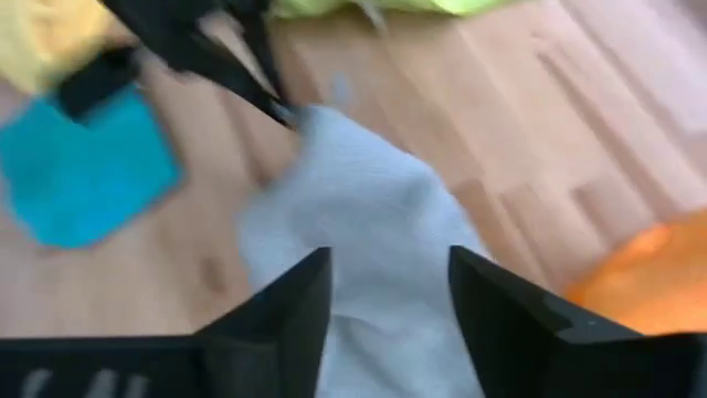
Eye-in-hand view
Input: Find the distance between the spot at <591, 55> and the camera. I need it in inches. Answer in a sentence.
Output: The distance between the lens and the spot at <591, 55> is 11.7 in.
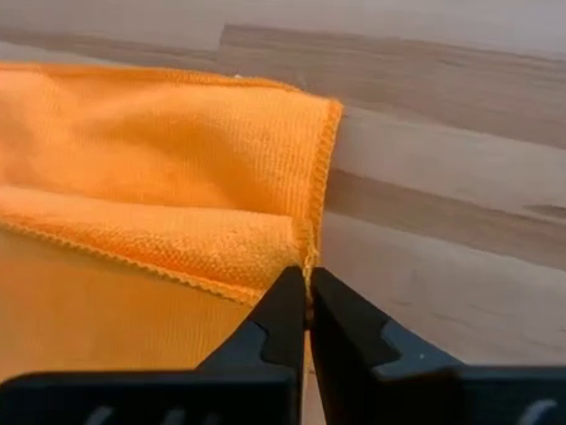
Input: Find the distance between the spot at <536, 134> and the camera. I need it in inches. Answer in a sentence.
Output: The distance between the lens and the spot at <536, 134> is 6.2 in.
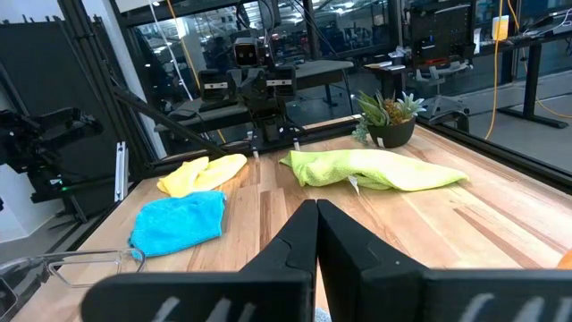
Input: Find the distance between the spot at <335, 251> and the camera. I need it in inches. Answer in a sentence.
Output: The distance between the lens and the spot at <335, 251> is 3.0 in.
